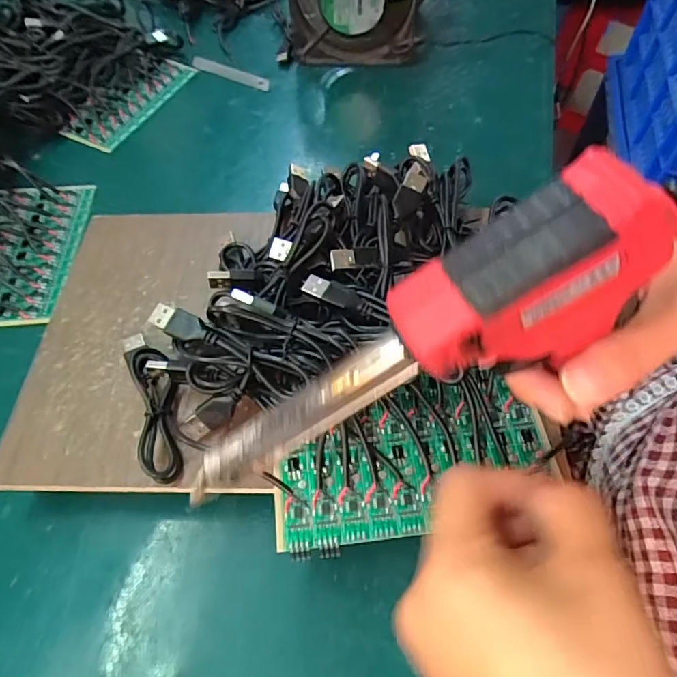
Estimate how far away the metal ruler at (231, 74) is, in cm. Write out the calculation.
Opposite edges: (192, 61), (269, 86)
True size ≈ 8.4 cm
Size in pixels = √((269 − 192)² + (86 − 61)²) = 81 px
Focal length ≈ 510 px
Depth = focal length × true size / size in pixels = 510 × 8.4 / 81 = 52.9 cm
